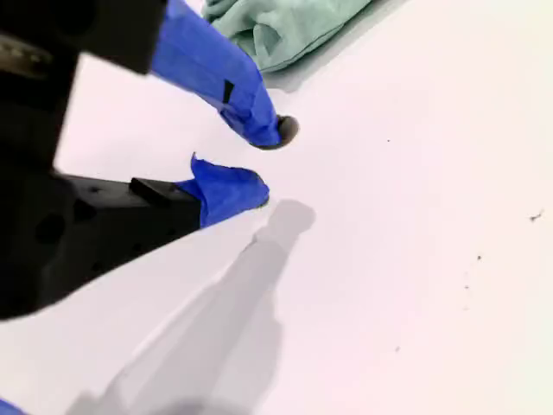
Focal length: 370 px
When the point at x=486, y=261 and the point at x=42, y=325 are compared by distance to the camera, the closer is the point at x=486, y=261.
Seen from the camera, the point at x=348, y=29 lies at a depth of 25 centimetres.
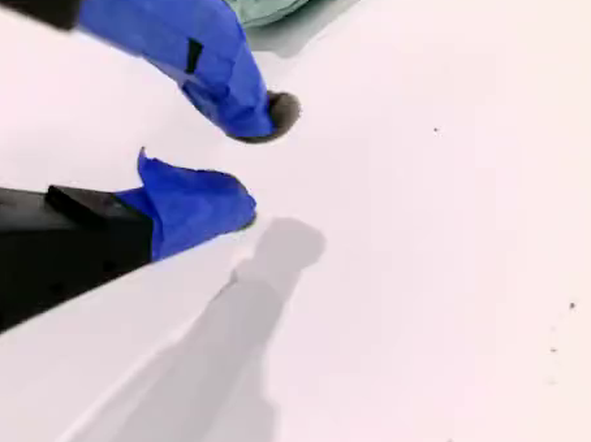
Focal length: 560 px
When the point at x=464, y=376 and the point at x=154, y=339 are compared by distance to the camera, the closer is the point at x=464, y=376.
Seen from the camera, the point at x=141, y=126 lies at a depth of 23 centimetres.
